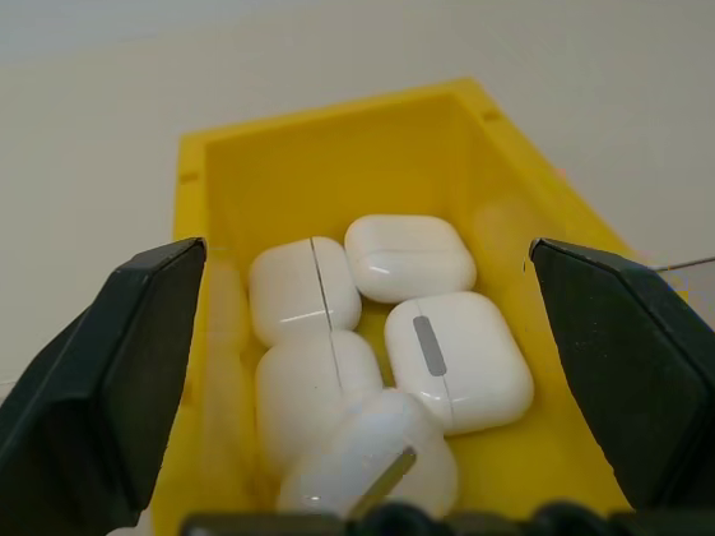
The white case seen at 455,357 has a width of 40 mm.
Of the bin seen at 436,149 and the lid seen at 96,443, the camera is closer to the lid.
The range from the camera to the white case seen at 455,357 is 158 mm.
